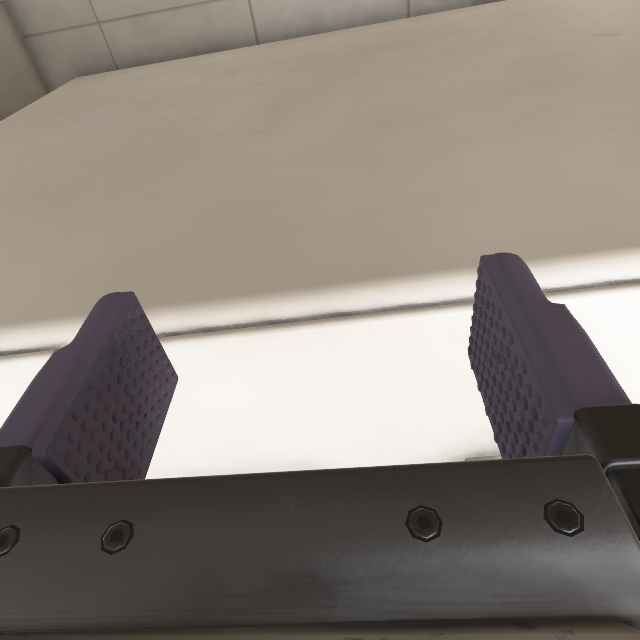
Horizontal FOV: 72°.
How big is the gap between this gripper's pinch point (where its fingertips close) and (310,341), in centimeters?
10.6

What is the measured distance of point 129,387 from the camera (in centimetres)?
11.6

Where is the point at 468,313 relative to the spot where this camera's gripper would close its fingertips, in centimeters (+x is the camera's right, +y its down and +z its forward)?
(7.9, -0.4, 9.2)

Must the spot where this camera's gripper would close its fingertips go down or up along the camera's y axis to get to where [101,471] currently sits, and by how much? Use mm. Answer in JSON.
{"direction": "down", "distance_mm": 34}

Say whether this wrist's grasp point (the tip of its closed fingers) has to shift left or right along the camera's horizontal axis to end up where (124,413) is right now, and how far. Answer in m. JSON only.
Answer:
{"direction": "left", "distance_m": 0.047}

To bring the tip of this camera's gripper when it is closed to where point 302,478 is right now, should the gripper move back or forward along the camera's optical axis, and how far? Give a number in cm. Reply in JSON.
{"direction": "back", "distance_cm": 6.6}

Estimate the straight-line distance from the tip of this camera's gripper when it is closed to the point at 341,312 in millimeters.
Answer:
105

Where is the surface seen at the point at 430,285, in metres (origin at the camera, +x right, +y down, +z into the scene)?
(0.058, -0.018, 0.230)

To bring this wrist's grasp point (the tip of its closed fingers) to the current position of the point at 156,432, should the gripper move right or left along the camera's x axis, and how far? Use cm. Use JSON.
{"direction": "left", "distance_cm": 4.5}

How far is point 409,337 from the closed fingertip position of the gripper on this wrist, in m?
0.12

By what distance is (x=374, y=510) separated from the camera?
0.199ft

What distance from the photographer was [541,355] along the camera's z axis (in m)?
0.09

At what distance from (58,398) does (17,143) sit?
63.3cm

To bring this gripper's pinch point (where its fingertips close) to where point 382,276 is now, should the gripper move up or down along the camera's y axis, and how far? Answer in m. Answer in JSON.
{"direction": "up", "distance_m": 0.025}

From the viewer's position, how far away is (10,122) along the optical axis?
26.55 inches

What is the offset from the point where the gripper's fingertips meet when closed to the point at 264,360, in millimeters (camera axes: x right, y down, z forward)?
(-28, 22, 115)

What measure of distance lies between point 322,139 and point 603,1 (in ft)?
2.00

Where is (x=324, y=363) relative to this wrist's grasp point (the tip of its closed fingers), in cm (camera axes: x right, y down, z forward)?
(0.5, 2.3, 11.6)

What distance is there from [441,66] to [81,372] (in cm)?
58.2

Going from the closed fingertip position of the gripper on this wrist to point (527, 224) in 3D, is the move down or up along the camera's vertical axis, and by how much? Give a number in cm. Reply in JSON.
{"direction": "up", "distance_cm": 5.6}
